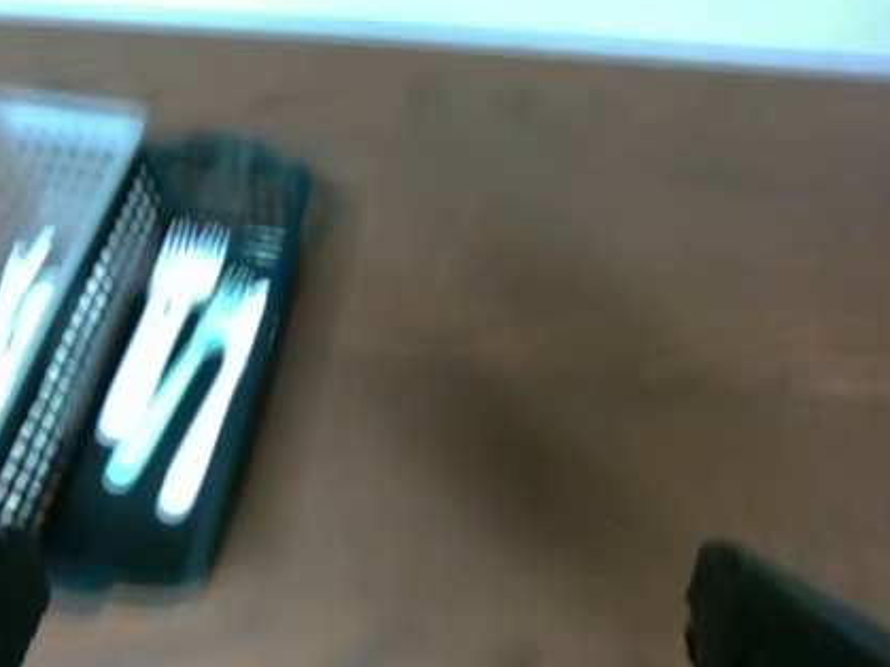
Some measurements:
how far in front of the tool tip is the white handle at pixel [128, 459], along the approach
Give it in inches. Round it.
about 12 inches
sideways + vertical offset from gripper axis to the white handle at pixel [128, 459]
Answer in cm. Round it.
left by 15 centimeters / down by 18 centimeters
